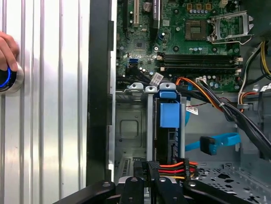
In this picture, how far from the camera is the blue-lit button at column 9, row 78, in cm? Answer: 32 centimeters, roughly.
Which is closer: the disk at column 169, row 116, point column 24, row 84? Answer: The disk at column 169, row 116, I think.
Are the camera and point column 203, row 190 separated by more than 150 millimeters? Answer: Nope
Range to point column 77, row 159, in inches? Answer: It's roughly 13 inches from the lens.
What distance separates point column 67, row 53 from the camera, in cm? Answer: Roughly 35 centimeters.
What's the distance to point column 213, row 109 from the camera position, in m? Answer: Its depth is about 0.34 meters.
